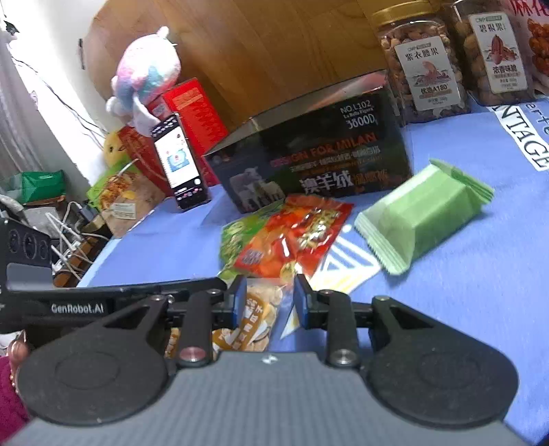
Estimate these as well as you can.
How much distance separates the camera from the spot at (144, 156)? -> It's about 488 millimeters away.
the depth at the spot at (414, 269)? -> Estimated at 131 millimeters.
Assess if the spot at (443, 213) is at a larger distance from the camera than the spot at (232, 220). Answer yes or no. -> no
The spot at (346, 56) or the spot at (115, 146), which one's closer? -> Pretty sure it's the spot at (346, 56).
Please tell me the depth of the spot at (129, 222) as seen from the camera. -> Maybe 526 millimeters.
